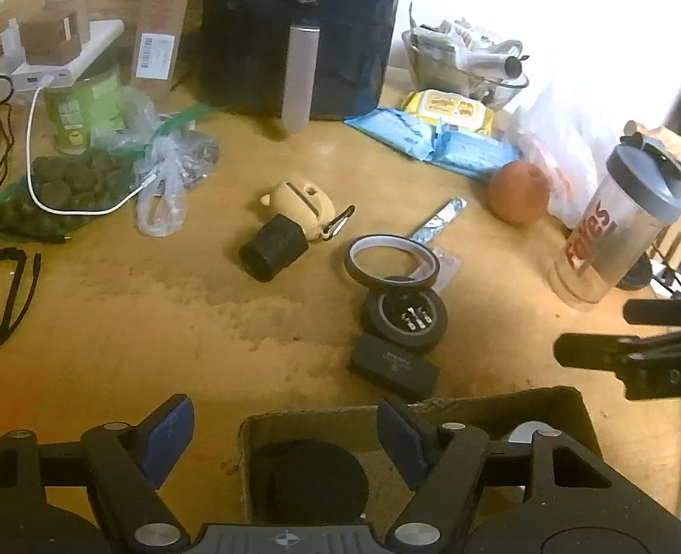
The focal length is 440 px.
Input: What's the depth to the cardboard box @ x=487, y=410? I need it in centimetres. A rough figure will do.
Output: 27 centimetres.
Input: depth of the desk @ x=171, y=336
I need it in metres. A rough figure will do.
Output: 0.32 metres.
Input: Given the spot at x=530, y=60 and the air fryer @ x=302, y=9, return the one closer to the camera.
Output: The air fryer @ x=302, y=9.
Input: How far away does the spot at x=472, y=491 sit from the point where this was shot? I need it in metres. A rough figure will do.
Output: 0.07 metres.
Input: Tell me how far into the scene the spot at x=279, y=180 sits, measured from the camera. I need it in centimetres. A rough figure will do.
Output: 48 centimetres.
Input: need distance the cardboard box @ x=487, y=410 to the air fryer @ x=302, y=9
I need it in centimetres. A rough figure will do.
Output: 45 centimetres.
